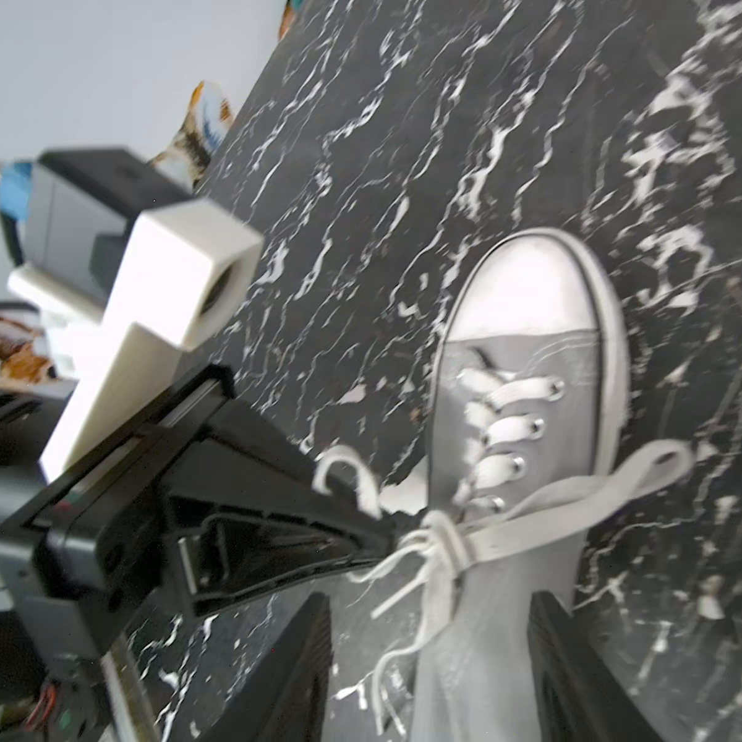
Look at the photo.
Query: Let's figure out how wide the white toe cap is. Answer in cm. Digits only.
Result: 5.6
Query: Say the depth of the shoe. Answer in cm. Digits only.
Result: 16.8
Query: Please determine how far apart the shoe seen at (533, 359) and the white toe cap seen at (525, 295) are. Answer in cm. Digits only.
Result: 3.0
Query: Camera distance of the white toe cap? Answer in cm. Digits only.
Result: 18.1
